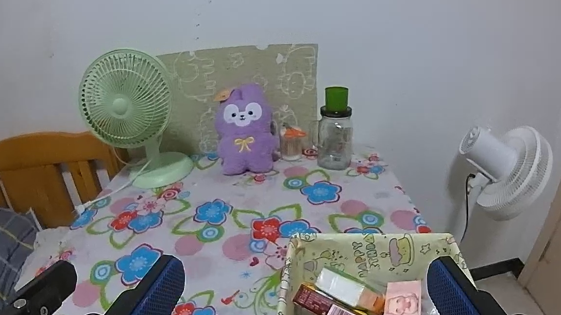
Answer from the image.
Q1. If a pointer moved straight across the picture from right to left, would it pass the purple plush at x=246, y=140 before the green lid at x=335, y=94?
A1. No.

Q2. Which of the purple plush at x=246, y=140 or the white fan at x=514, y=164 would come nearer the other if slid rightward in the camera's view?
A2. The purple plush.

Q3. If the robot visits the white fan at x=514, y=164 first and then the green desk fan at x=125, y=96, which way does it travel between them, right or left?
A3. Left.

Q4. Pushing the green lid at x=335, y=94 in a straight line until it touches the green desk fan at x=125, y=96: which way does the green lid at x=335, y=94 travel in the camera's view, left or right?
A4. Left.

